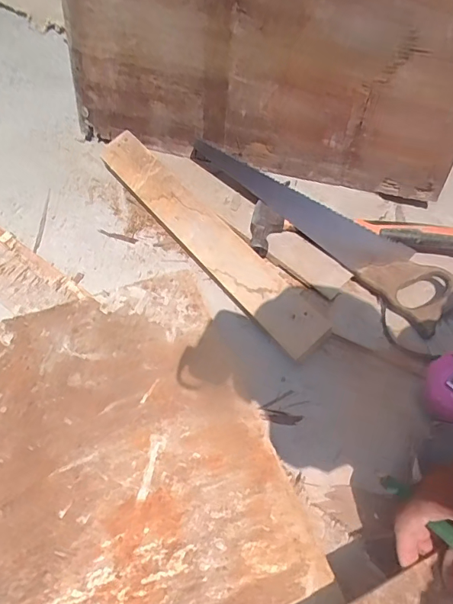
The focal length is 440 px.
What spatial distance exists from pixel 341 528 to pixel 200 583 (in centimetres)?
15.7

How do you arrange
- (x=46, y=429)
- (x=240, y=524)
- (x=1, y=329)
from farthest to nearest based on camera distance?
(x=1, y=329)
(x=46, y=429)
(x=240, y=524)

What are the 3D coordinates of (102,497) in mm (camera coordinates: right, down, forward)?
(-123, 193, 434)

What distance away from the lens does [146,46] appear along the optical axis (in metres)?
0.631

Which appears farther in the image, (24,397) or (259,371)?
(259,371)

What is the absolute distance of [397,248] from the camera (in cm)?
60.4

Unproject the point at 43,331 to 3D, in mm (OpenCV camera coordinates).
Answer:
(-221, 35, 530)

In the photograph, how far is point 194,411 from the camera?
18.76 inches

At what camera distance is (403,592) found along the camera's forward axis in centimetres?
35.5

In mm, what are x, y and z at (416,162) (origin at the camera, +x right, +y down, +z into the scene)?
(269, -198, 620)

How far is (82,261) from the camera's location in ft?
2.117

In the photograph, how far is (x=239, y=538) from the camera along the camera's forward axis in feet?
1.356

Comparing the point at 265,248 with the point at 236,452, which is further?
the point at 265,248

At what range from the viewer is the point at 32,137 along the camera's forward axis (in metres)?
0.795

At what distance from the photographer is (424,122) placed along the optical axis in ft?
1.926

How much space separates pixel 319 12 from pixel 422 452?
1.759 feet

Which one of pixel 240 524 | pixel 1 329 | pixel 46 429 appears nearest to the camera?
pixel 240 524

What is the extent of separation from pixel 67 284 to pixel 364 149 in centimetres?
46.4

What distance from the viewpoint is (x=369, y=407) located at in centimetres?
53.5

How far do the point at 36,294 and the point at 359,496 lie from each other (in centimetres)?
48.1

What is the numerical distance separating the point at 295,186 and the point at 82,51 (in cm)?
38.1

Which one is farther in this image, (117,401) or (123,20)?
(123,20)

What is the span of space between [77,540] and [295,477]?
234 mm
